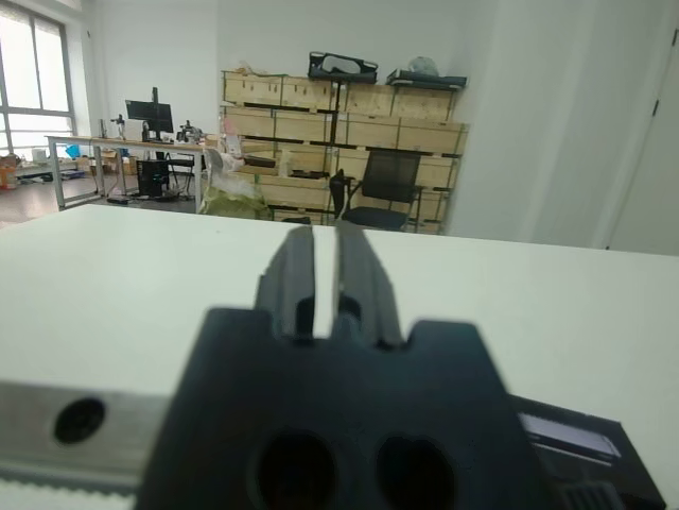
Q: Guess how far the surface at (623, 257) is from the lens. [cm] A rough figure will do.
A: 59 cm
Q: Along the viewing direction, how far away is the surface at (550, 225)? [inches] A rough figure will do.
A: 86 in
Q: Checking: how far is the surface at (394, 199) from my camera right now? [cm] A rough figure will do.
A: 245 cm
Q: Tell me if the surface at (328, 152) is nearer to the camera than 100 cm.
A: no
